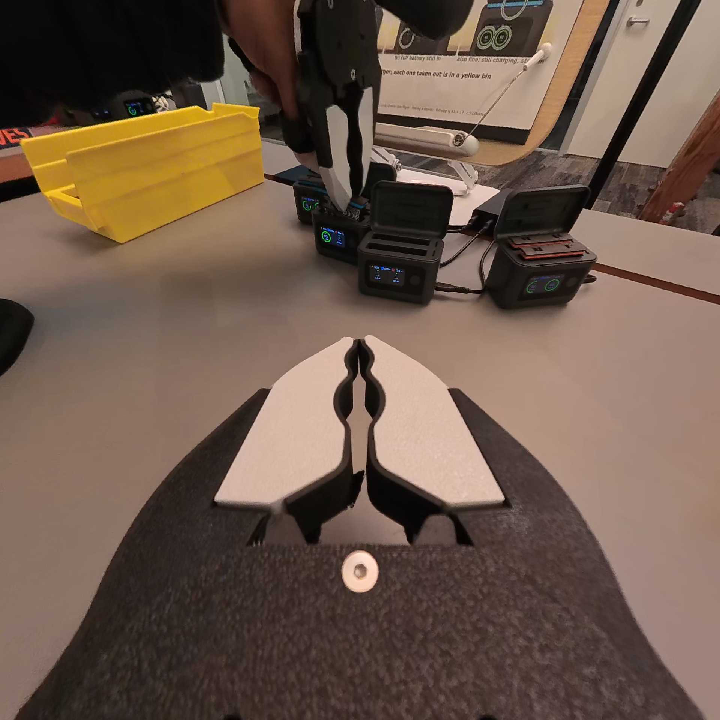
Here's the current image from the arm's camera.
Depth reading at pixel (x=651, y=390)?
0.226 meters
How far does pixel (x=563, y=444) lie from the point of view of this shot?
0.198 meters
For this image, determine the depth of pixel (x=282, y=502).
0.064 meters
